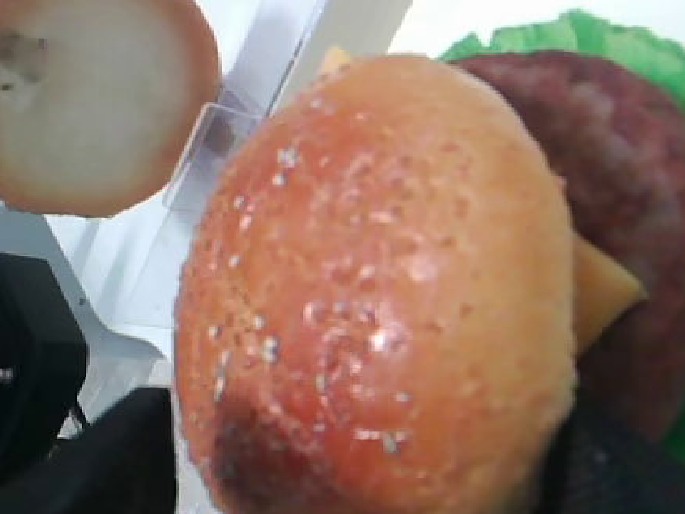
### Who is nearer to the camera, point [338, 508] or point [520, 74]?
Point [338, 508].

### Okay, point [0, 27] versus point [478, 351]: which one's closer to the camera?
Point [478, 351].

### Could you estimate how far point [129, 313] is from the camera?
336mm.

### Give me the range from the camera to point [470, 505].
96mm.

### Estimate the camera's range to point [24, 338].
389mm.

